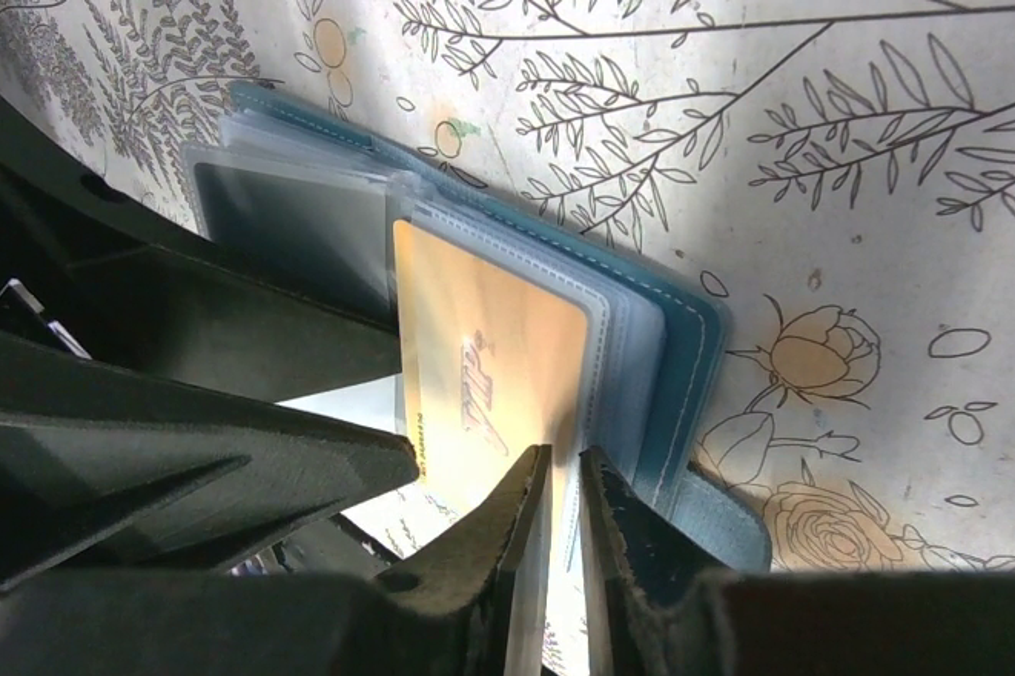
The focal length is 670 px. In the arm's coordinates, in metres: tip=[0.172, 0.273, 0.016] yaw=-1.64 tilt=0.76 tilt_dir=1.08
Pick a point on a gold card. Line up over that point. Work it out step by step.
Gold card: at (492, 331)
Where the gripper would land: (571, 453)
Gap right in the image ≈ -0.022 m
Gap up in the image ≈ 0.025 m
Image right, in the arm's axes = (cos(yaw), sin(yaw)) = (cos(-1.64), sin(-1.64)) = (-0.069, -0.998)
Image up, in the arm's axes = (-sin(yaw), cos(yaw)) = (0.998, -0.069)
Move = gap right * image right + gap up * image up = -0.022 * (-0.069, -0.998) + 0.025 * (0.998, -0.069) = (0.026, 0.020) m
Target = tip + move = (0.172, 0.273) + (0.026, 0.020) = (0.198, 0.293) m
Distance to move = sqrt(0.026^2 + 0.020^2) = 0.033 m
Lined up already (within 0.02 m)? 0.033 >= 0.02, so no
